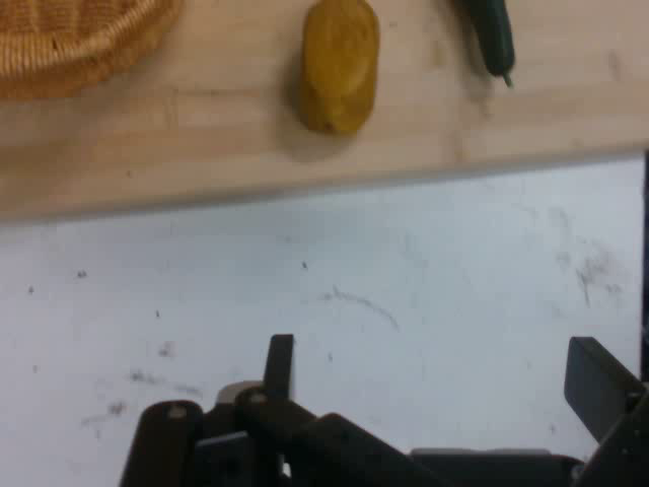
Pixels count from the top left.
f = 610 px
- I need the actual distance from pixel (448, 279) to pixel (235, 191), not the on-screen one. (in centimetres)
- 15.4cm.
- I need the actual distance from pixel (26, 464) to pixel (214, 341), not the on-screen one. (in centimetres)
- 13.3cm.
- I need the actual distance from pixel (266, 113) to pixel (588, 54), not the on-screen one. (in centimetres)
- 23.0cm.
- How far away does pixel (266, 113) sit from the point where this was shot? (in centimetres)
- 42.2cm.
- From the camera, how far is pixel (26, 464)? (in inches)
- 14.9in.
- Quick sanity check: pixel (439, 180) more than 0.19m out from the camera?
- Yes.
